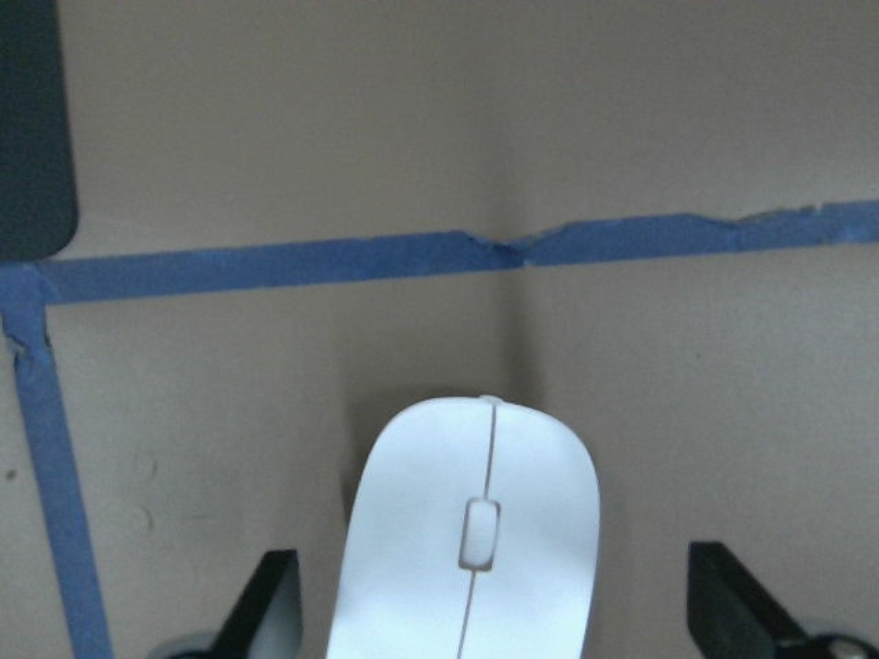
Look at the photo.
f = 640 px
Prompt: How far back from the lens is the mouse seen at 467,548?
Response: 13.8cm.

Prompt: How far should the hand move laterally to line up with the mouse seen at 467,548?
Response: Left: 0.6cm.

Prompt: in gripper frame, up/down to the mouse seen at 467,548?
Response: Up: 1.3cm.

